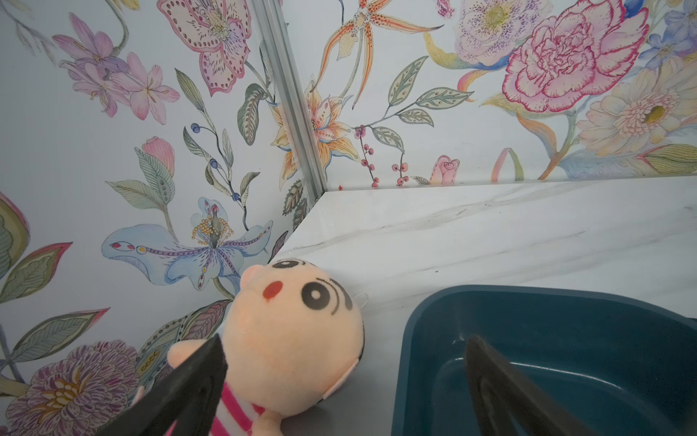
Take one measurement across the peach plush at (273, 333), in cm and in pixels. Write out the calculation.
Physical size ≈ 9.4 cm
Opposite edges: (239, 292), (327, 396)
Size in the image = √((327 − 239)² + (396 − 292)²) = 136 px
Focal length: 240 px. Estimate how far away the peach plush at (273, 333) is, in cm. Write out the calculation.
Depth = focal length × physical size / size in the image = 240 × 9.4 / 136 = 16.6 cm
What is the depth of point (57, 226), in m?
0.21
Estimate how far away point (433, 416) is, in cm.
17.1
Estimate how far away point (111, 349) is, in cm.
24.5
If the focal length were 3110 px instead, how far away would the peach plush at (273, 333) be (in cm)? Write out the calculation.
Depth = focal length × physical size / size in the image = 3110 × 9.4 / 136 = 215.0 cm
